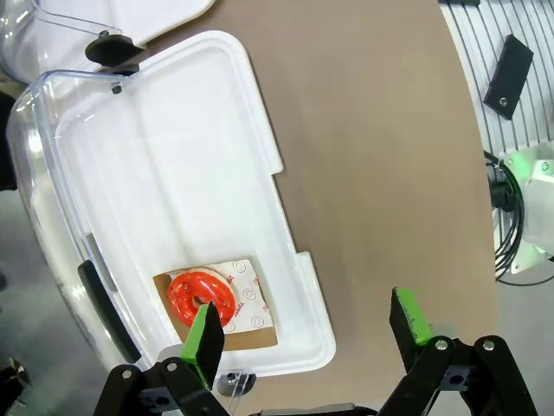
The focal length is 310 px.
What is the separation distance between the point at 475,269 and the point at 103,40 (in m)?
0.542

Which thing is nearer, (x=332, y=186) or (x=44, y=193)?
(x=44, y=193)

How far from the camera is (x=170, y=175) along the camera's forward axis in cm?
37.3

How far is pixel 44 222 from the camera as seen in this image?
0.212 m

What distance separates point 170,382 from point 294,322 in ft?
1.064

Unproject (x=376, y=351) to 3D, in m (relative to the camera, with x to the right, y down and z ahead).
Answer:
(0.146, 0.202, 0.413)

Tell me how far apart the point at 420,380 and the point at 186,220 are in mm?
350

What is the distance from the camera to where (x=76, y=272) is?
0.685 feet

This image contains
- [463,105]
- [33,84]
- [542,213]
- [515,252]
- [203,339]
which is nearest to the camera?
[203,339]

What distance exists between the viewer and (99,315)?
0.208 metres

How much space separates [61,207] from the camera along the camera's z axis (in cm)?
20.7

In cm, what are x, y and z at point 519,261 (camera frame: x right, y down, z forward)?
(46.1, 9.2, 46.3)

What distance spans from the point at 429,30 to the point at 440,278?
0.312 metres

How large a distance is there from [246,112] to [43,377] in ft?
9.211

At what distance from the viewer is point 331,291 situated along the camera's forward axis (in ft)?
1.294

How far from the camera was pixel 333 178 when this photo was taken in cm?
35.6

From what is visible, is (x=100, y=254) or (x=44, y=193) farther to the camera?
(x=100, y=254)

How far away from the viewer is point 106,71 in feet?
0.937

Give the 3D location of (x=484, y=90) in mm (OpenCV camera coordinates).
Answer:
(352, -206, 421)

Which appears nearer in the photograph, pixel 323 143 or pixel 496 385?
pixel 496 385

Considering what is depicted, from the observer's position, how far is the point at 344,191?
359 millimetres

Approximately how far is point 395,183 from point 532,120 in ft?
1.163

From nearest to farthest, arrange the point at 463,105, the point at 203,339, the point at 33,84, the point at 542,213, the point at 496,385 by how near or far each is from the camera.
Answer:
1. the point at 496,385
2. the point at 203,339
3. the point at 33,84
4. the point at 463,105
5. the point at 542,213
